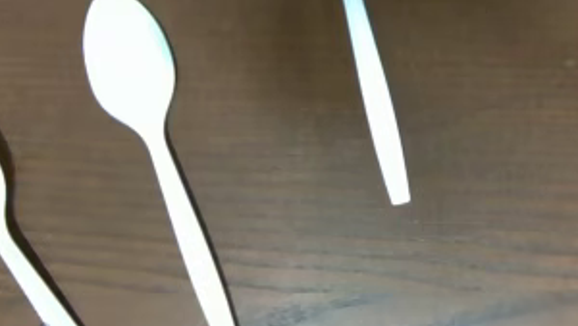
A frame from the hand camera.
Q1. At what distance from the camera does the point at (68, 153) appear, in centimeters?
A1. Roughly 28.8 centimeters.

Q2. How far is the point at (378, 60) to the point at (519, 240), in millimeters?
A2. Roughly 99 millimeters.

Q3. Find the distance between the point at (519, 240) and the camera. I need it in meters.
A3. Roughly 0.261 meters.

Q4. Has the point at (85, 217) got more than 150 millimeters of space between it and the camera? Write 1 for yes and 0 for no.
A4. 1

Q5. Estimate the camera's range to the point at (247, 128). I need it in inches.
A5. Roughly 10.9 inches.

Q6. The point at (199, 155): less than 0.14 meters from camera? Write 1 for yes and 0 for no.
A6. 0

